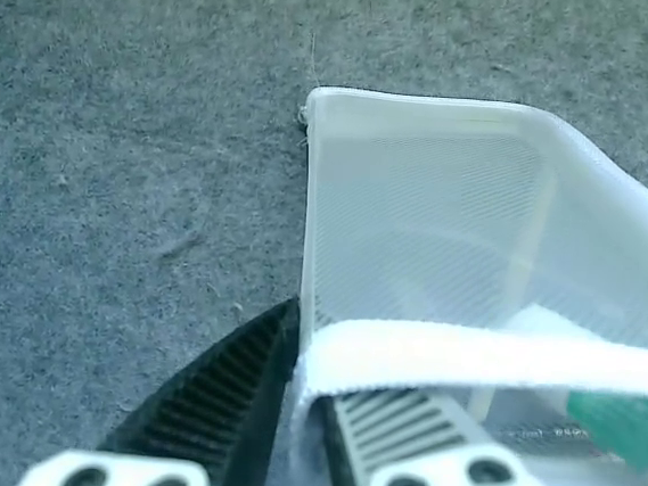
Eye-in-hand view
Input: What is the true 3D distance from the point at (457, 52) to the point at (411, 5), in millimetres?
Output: Straight line: 35 mm.
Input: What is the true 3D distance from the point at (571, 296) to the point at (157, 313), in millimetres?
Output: Straight line: 213 mm.
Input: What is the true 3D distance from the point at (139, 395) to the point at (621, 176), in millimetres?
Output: Straight line: 281 mm.
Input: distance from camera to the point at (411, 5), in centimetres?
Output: About 27.3 cm from the camera.
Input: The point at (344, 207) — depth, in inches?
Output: Close to 9.8 in.
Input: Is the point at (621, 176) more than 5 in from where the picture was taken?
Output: yes
